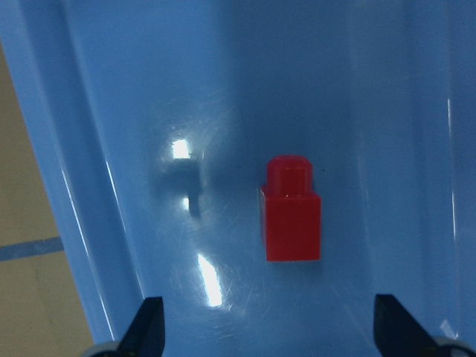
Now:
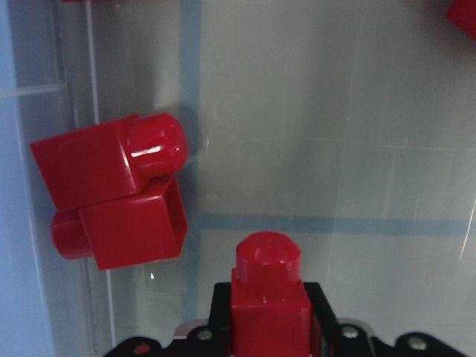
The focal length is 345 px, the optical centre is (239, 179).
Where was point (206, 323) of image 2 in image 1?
on the gripper
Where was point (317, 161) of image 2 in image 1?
out of view
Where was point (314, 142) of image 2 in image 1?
out of view
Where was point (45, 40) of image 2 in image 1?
out of view
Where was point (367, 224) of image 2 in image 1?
out of view
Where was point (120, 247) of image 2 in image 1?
out of view
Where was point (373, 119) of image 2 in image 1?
out of view
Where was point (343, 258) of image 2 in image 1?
out of view
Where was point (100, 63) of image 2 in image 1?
out of view
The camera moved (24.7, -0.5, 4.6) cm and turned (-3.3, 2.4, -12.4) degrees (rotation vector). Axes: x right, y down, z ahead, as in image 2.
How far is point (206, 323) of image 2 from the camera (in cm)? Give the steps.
In image 1: it moves with the camera, so can't triangulate
Depth by eye ≈ 12.3 cm
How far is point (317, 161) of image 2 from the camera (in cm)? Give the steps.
In image 1: out of view, so can't triangulate
Depth by eye ≈ 18.3 cm
